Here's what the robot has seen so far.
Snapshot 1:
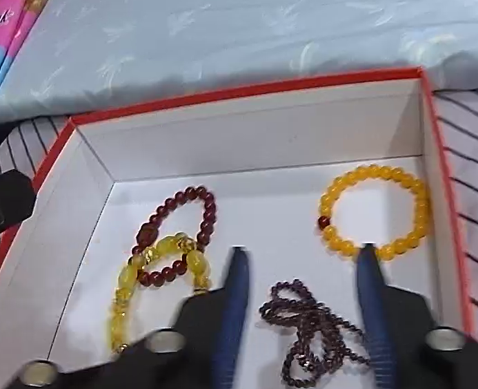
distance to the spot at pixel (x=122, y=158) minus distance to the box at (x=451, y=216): 5.9 inches
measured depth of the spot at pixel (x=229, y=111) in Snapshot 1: 9.6 inches
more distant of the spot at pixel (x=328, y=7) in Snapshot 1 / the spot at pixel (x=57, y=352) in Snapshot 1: the spot at pixel (x=328, y=7) in Snapshot 1
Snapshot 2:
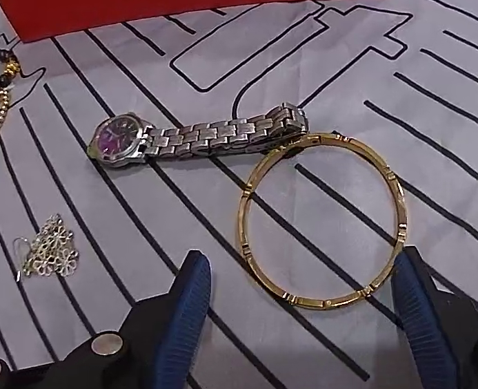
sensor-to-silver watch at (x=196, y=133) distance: 6.5 inches
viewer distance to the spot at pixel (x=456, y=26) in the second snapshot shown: 6.4 inches
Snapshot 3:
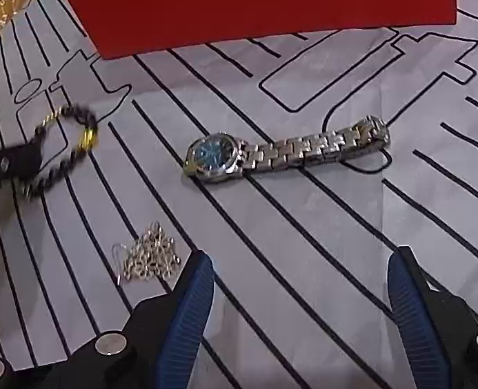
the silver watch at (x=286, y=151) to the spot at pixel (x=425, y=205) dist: 2.4 inches
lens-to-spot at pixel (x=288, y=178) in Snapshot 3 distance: 7.0 inches
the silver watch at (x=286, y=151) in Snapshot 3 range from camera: 7.1 inches
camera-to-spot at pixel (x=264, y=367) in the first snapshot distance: 7.6 inches
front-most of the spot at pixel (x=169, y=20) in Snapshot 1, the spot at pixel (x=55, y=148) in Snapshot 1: the spot at pixel (x=55, y=148) in Snapshot 1
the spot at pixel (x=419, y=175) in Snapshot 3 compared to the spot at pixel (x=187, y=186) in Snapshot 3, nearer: the spot at pixel (x=419, y=175) in Snapshot 3
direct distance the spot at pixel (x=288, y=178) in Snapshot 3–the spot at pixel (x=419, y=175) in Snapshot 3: 2.1 inches
